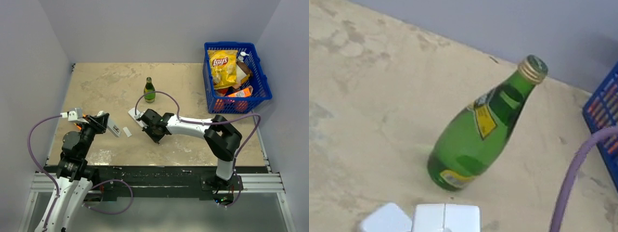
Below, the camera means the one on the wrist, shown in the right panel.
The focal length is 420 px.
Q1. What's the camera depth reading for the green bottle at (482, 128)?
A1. Roughly 44.6 centimeters.

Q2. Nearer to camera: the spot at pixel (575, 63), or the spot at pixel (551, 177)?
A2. The spot at pixel (551, 177) is closer.

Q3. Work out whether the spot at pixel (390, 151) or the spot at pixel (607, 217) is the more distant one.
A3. I'd go with the spot at pixel (607, 217).

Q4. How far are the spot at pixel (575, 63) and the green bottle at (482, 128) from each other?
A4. 47.2 centimeters

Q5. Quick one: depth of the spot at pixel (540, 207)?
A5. Roughly 57.6 centimeters.

